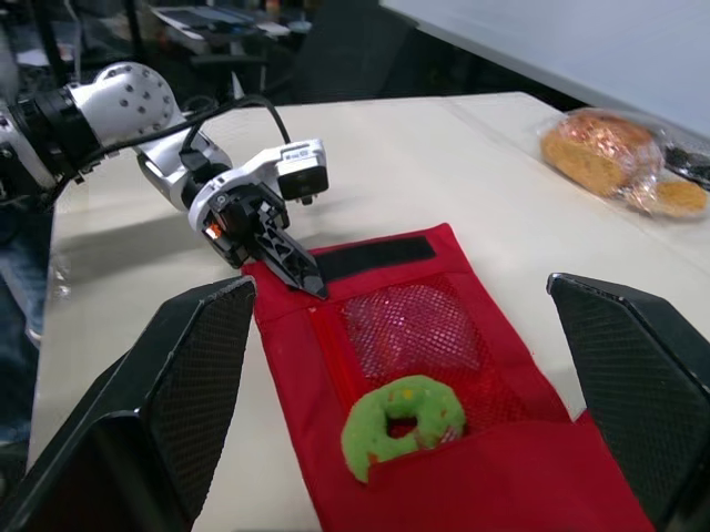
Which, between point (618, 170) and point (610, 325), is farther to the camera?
point (618, 170)

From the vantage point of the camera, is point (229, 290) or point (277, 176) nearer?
point (229, 290)

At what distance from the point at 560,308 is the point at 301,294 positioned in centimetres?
25.2

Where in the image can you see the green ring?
[402, 420]

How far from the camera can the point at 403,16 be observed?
0.916 metres

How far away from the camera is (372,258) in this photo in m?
0.374

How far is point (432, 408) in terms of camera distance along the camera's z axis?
0.253 meters

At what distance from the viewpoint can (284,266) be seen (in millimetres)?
326

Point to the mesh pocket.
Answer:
(415, 334)

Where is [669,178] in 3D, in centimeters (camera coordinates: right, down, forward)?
(36.8, -9.7, 49.9)

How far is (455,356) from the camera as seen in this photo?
1.001 ft

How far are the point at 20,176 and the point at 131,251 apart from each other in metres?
0.099

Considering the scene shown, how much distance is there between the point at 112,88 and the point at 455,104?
564 millimetres

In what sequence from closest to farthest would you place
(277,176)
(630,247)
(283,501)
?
1. (283,501)
2. (277,176)
3. (630,247)

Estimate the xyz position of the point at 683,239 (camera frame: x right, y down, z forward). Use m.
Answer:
(0.374, -0.025, 0.483)

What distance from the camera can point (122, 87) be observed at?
33.0 centimetres

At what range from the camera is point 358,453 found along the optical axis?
9.41 inches

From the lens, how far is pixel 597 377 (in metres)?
0.083
